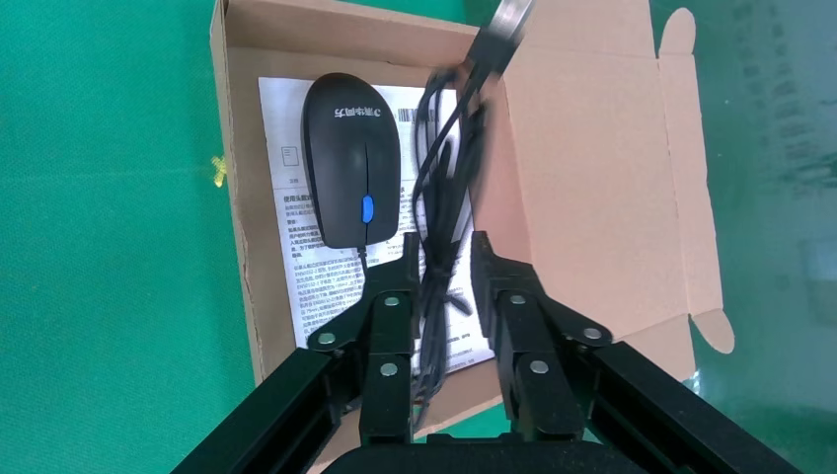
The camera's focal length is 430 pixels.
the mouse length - 4.0 inches.
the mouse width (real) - 2.2 inches.
